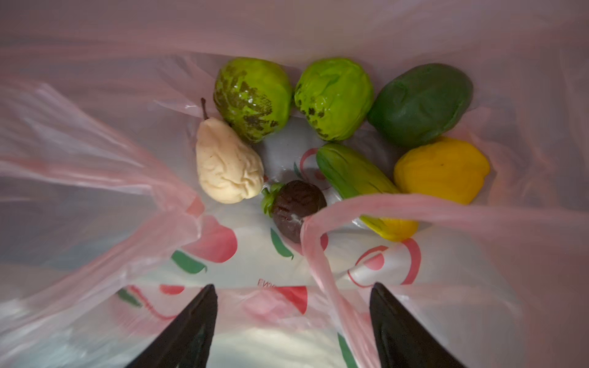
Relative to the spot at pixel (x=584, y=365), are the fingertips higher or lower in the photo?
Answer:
higher
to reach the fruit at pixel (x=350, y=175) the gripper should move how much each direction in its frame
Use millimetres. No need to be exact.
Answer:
right by 59, then up by 1, then forward by 116
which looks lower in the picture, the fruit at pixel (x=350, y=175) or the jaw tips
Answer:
the jaw tips
